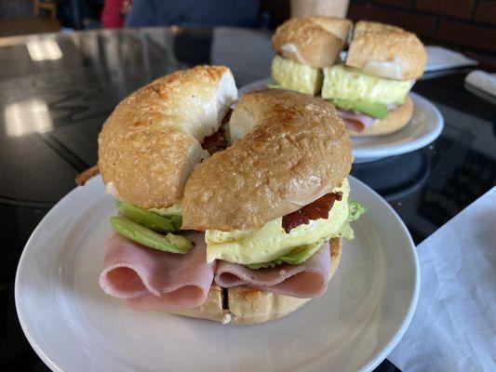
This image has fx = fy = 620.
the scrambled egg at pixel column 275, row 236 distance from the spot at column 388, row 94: 24.8 cm
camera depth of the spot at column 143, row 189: 29.1 cm
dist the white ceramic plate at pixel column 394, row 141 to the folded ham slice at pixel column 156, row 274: 24.7 cm
